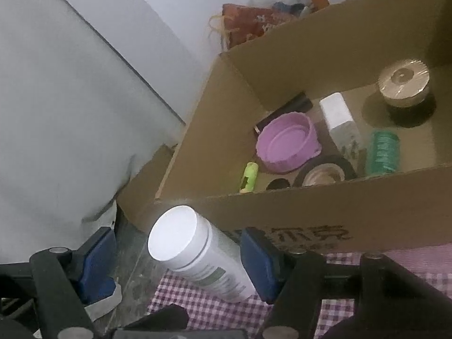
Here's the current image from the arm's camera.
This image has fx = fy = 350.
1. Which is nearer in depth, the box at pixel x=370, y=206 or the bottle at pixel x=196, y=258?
The box
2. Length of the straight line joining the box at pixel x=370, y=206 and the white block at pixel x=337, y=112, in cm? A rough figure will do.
14 centimetres
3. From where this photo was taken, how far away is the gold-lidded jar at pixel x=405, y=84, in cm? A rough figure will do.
27 centimetres
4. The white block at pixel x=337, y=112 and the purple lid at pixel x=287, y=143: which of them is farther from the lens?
The purple lid
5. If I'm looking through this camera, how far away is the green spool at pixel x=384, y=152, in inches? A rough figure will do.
10 inches
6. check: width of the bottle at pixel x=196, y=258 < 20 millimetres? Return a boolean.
False
